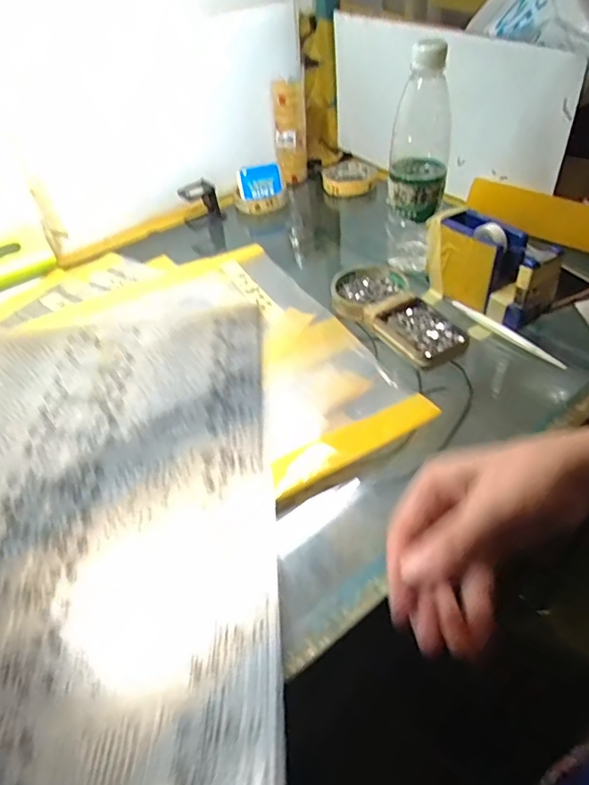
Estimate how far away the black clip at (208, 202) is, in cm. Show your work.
Edge pixels: (187, 184), (224, 219)
Physical size ≈ 7.7 cm
Size in the image = √((224 − 187)² + (219 − 184)²) = 51 px
Focal length ≈ 510 px
Depth = focal length × physical size ÷ size in the image = 510 × 7.7 ÷ 51 = 77.0 cm
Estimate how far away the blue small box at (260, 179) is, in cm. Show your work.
Edge pixels: (237, 186), (281, 179)
Physical size ≈ 6.8 cm
Size in the image = √((281 − 237)² + (186 − 179)²) = 45 px
Depth = focal length × physical size ÷ size in the image = 510 × 6.8 ÷ 45 = 77.1 cm
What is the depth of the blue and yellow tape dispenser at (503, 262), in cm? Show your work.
Edge pixels: (428, 239), (554, 298)
Physical size ≈ 14.1 cm
Size in the image = √((554 − 428)² + (298 − 239)²) = 139 px
Depth = focal length × physical size ÷ size in the image = 510 × 14.1 ÷ 139 = 51.7 cm
